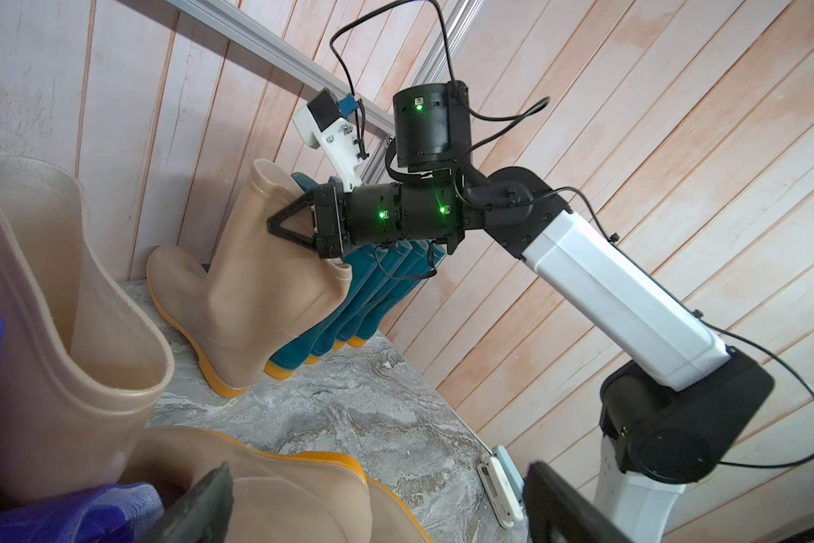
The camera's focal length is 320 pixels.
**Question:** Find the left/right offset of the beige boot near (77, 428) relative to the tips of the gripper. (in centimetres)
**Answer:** Left by 12.5 cm

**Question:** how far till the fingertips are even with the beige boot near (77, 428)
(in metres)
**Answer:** 0.033 m

